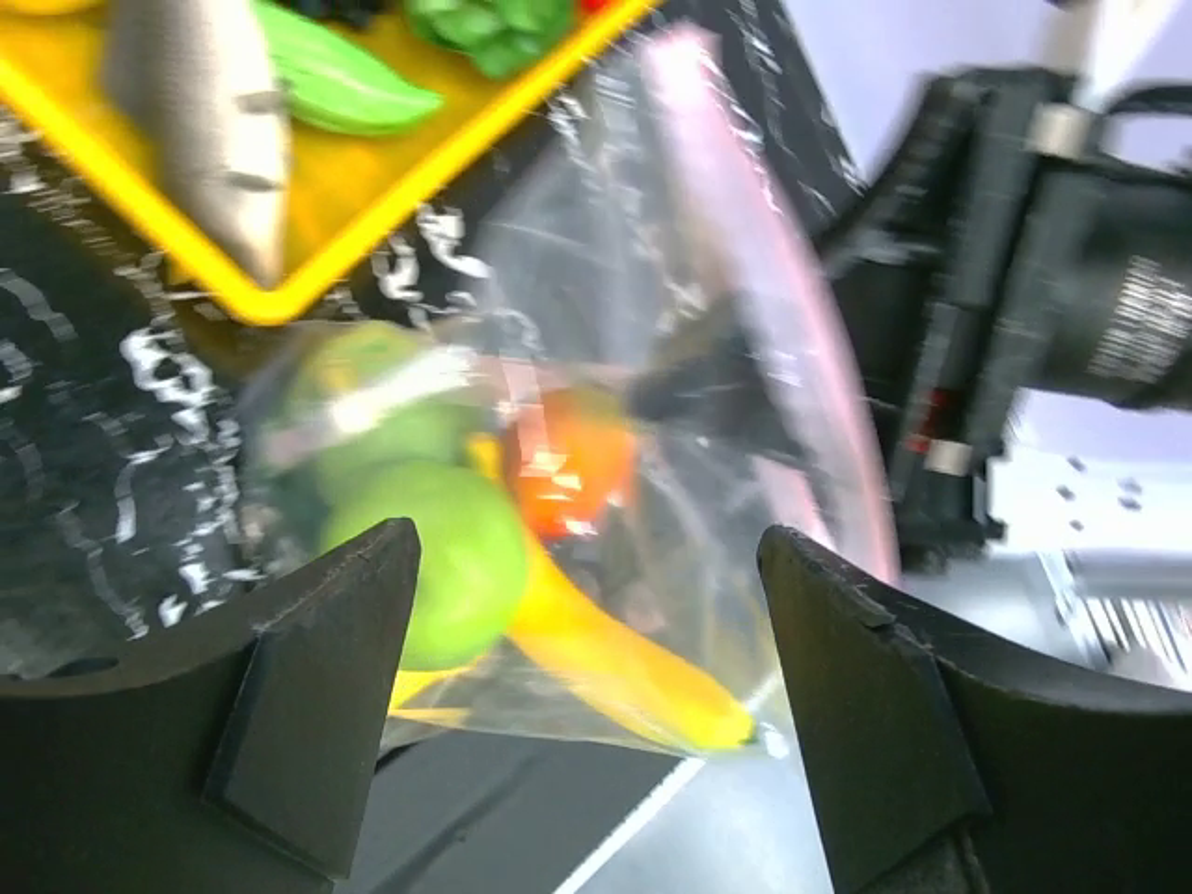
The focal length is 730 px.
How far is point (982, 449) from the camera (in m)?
0.185
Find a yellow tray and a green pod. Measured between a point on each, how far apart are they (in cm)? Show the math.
Yellow tray: at (358, 185), depth ~ 40.3 cm
Green pod: at (341, 92), depth ~ 36.1 cm
Offset in the image plane ~ 3.2 cm
Depth offset = 40.3 - 36.1 = 4.2 cm
Straight-line distance = sqrt(offset in the image plane**2 + depth offset**2) = sqrt(3.2**2 + 4.2**2) = 5.3 cm
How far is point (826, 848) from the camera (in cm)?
11.0
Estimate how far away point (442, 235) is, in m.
0.428
